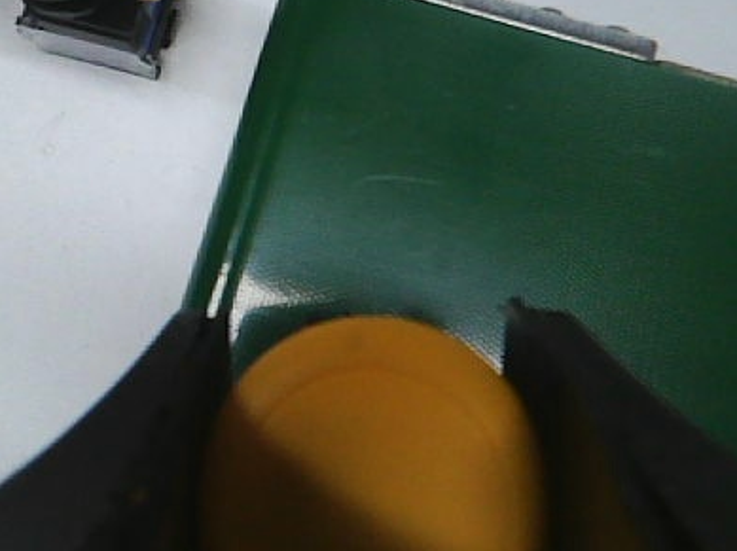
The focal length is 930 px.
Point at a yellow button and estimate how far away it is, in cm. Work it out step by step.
Location: (372, 481)
Opposite edges: (203, 486), (542, 486)
Apparent size = 542 - 203 = 339 px
Physical size ~ 3.8 cm
Depth = focal length * physical size / apparent size = 930 * 3.8 / 339 = 10.4 cm
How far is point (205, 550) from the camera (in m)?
0.102
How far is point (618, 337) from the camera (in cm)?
18.2
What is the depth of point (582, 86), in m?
0.191
